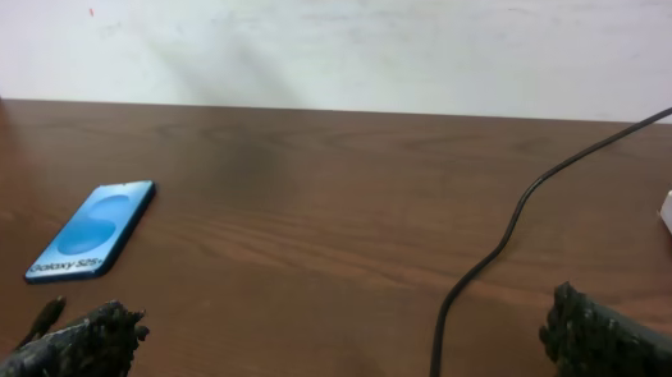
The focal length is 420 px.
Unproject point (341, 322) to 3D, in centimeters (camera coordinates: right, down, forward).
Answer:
(0.4, 9.8, 30.3)

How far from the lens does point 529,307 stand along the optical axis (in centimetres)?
30.1

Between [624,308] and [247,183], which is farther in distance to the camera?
[247,183]

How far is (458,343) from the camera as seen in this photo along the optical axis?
281 mm

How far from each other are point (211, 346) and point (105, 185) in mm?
292

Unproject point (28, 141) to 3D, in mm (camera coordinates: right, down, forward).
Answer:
(-502, -77, 663)

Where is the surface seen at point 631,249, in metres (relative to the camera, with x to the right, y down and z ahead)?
(0.241, 0.050, 0.341)

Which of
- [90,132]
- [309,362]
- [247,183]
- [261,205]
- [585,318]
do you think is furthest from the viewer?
[90,132]

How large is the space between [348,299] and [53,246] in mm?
298

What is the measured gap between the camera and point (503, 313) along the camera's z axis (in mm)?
298

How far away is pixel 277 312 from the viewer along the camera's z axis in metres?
0.316

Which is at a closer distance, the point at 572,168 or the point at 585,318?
the point at 585,318

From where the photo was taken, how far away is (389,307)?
312 mm

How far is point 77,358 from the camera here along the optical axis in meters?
0.075

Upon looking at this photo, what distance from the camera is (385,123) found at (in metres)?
0.597

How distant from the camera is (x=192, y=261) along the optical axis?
1.233 feet

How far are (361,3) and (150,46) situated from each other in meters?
0.376

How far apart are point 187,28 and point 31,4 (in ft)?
1.069

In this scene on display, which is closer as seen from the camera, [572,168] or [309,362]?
[309,362]

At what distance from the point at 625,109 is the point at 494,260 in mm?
338

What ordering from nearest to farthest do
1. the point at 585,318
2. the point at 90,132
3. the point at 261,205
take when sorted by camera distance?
the point at 585,318 → the point at 261,205 → the point at 90,132

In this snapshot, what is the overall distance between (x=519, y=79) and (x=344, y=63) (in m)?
0.239

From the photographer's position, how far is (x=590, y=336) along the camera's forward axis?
79 mm
